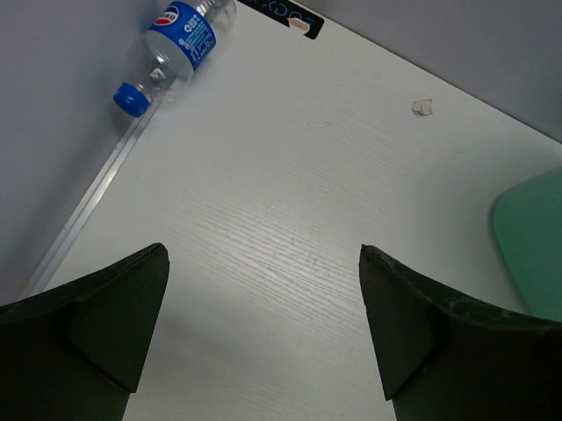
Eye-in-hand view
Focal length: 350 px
[INFO] the point at (x=455, y=169) camera depth: 40.2 cm
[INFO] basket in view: No
[INFO] small scrap pixel: (x=423, y=109)
